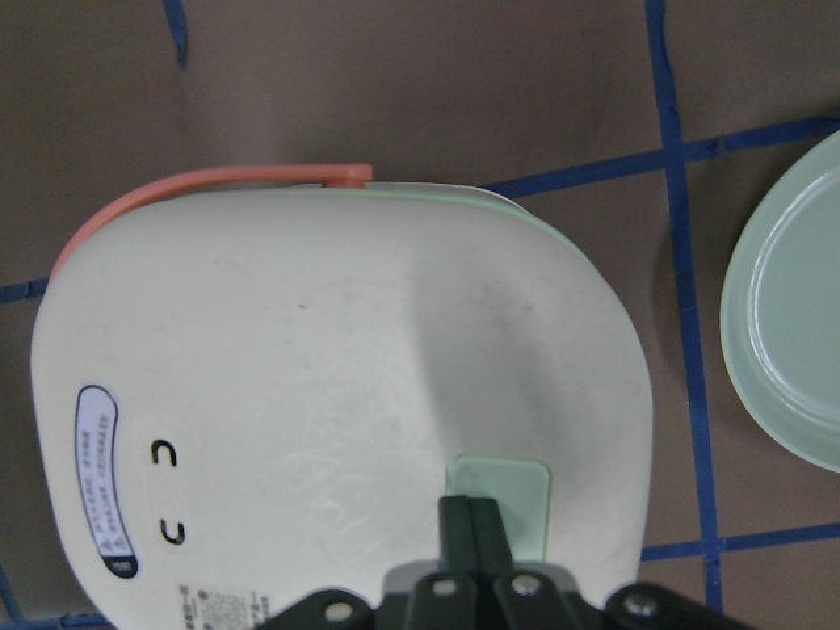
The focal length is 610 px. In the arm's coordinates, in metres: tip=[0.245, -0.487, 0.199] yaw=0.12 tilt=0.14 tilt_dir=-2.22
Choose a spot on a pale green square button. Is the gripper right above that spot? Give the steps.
Pale green square button: pixel (521, 494)
Going straight down, the gripper lands at: (478, 349)
Error right in the image ≈ 0.014 m
Error up in the image ≈ 0.010 m (as if seen from straight overhead; perspective puts the point's pixel below the landing spot)
Image right, in the arm's axes = (cos(yaw), sin(yaw)) = (cos(0.12), sin(0.12)) = (0.993, 0.120)
Image up, in the arm's axes = (-sin(yaw), cos(yaw)) = (-0.120, 0.993)
Move = error right × image right + error up × image up = 0.014 × (0.993, 0.120) + 0.010 × (-0.120, 0.993) = (0.013, 0.012) m
Target = tip + move = (0.245, -0.487) + (0.013, 0.012) = (0.258, -0.475) m
Distance to move = √(0.013² + 0.012²) = 0.018 m
Lined up (within 0.02 m)? 0.018 < 0.02, so yes
